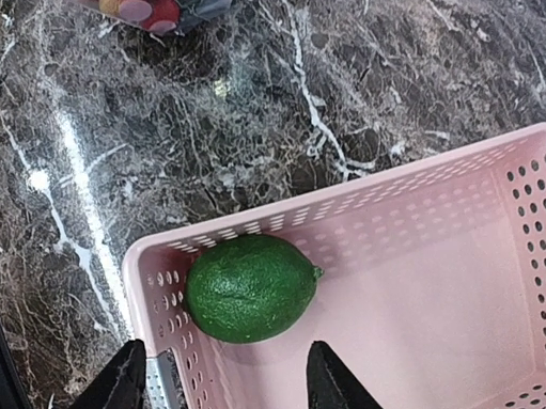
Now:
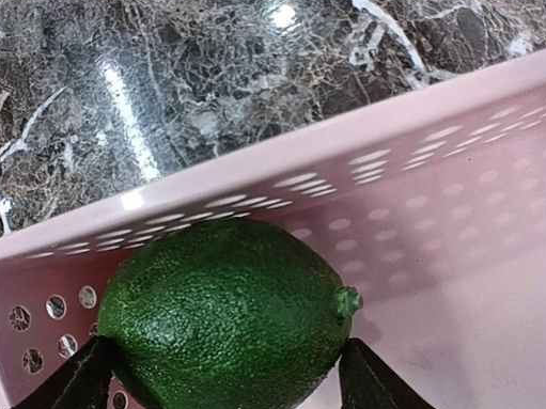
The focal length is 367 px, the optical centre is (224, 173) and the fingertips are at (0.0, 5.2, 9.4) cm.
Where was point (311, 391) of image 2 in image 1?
[301, 313]
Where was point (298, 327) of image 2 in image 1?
[300, 279]
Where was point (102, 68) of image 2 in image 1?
[157, 137]
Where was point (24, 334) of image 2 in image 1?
[152, 291]
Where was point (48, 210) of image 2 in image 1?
[107, 224]
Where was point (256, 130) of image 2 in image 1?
[256, 185]
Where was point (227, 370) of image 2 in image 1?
[272, 296]
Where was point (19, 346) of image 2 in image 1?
[151, 297]
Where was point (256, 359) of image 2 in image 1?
[285, 291]
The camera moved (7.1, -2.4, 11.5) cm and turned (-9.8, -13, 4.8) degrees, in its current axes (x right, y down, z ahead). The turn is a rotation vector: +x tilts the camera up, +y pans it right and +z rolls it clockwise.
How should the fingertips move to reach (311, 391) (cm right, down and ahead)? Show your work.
Same point in image 1: (301, 313)
Lens distortion: too large to triangulate
Estimated depth ≈ 8.6 cm
Right of the camera ≈ 2.4 cm
Down from the camera ≈ 5.9 cm
Offset = (right, down, depth) - fingertips = (2.4, 5.9, 8.6) - (0.0, 5.2, 9.4) = (2.4, 0.7, -0.8) cm
Between the fingers? maybe
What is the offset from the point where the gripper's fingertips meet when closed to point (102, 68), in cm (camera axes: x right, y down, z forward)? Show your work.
Same point in image 1: (157, 137)
Lens distortion: significant, but it mostly cancels in the depth
Corrected for the turn = (157, 137) rotated by (9.8, 13, -4.8) degrees = (235, 75)
Shift in x = 235 - 102 = 133 px
Pixels from centre = 235 - 224 = 11 px
Depth = (focal length * move right - pixels from centre * move ahead) / shift = (367 * 7.1 - 11 * 11.5) / 133 = (2605.7 - 126.5) / 133 = 2479.2 / 133 = 18.6 cm
Right of the camera ≈ -6.7 cm
Down from the camera ≈ -5.7 cm
Offset = (right, down, depth) - fingertips = (-6.7, -5.7, 18.6) - (0.0, 5.2, 9.4) = (-6.7, -10.9, 9.2) cm
Between the fingers? no
